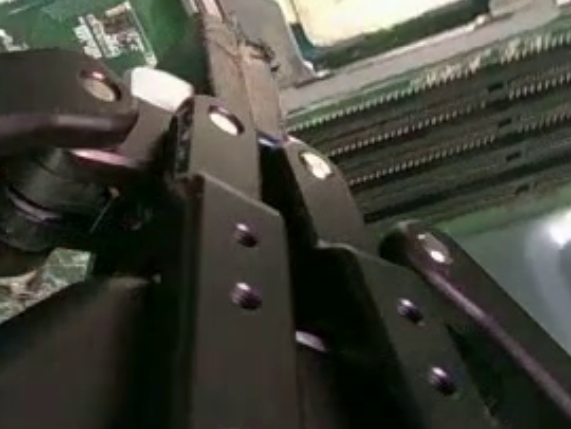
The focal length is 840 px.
How far is the surface at (x=379, y=68) from me, looking through this camera?
(a) 40.0 centimeters
(b) 20.0 centimeters
(c) 10.0 centimeters
(b)
So how far away from us is the surface at (x=168, y=231) in this picture?
(a) 5.0 centimeters
(b) 18.1 centimeters
(c) 2.6 centimeters
(d) 9.5 centimeters
(d)
depth from camera for the surface at (x=17, y=41)
(a) 19.0 centimeters
(b) 11.2 centimeters
(a)
How much more depth does the surface at (x=34, y=5) have than the surface at (x=64, y=206)?
(a) 7.7 centimeters
(b) 31.5 centimeters
(c) 12.4 centimeters
(d) 19.7 centimeters
(a)
Is the gap between the camera and the surface at (x=77, y=68) smaller than 4.7 centimeters?
(a) Yes
(b) No
(b)
Between the surface at (x=17, y=41) and the surface at (x=379, y=68), what's the distance?
(a) 12.1 centimeters
(b) 8.6 centimeters
(b)
quick q: the surface at (x=364, y=191) under 43 centimeters from the cam?
(a) No
(b) Yes
(b)
Find the real distance, not the image one, between the surface at (x=34, y=5) and the surface at (x=64, y=206).
(a) 9.5 centimeters
(b) 1.0 centimeters
(c) 4.6 centimeters
(d) 2.2 centimeters
(a)
